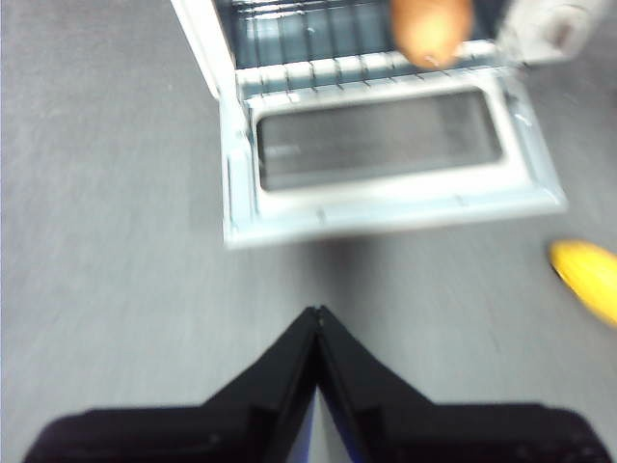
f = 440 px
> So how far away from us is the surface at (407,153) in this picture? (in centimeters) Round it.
Approximately 45 cm.
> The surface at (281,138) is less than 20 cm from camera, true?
No.
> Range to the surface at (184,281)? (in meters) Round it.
Approximately 0.42 m.
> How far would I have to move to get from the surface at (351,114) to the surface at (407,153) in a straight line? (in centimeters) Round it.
Approximately 8 cm.
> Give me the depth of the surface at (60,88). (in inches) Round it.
Approximately 20 in.
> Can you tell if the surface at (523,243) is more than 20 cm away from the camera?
Yes.
